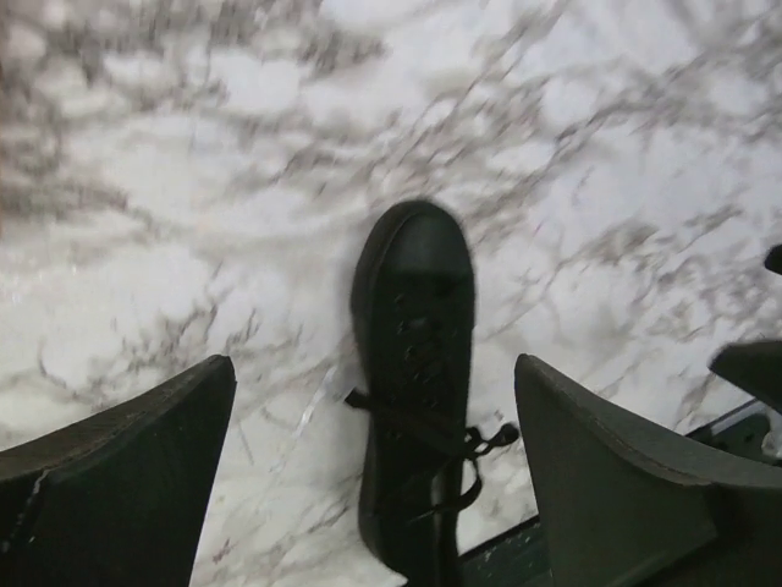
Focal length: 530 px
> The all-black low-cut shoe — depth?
Approx. 33.2 centimetres.
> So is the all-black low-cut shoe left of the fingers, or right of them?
Right.
